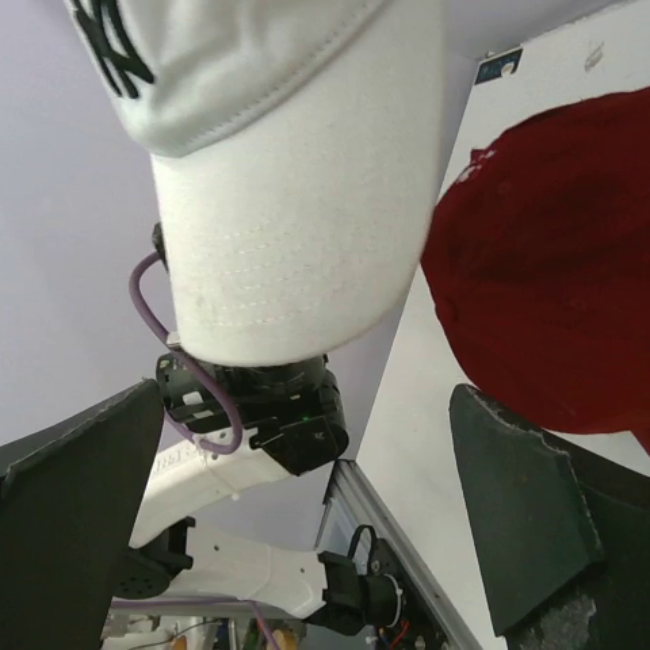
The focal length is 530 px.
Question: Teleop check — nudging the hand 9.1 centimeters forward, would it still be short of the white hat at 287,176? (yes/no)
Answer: No

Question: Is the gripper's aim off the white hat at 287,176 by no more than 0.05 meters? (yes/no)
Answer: Yes

